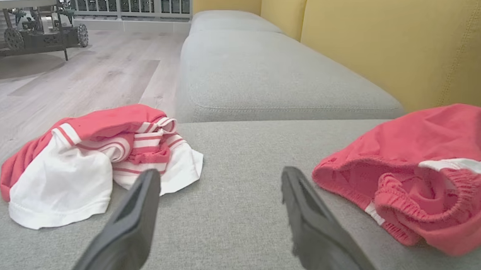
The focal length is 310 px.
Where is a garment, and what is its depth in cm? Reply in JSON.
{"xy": [99, 147], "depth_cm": 33.0}
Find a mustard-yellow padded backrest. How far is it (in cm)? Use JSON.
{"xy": [452, 28], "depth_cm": 64.7}
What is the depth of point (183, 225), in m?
0.290
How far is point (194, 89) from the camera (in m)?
0.780
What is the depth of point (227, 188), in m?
0.340
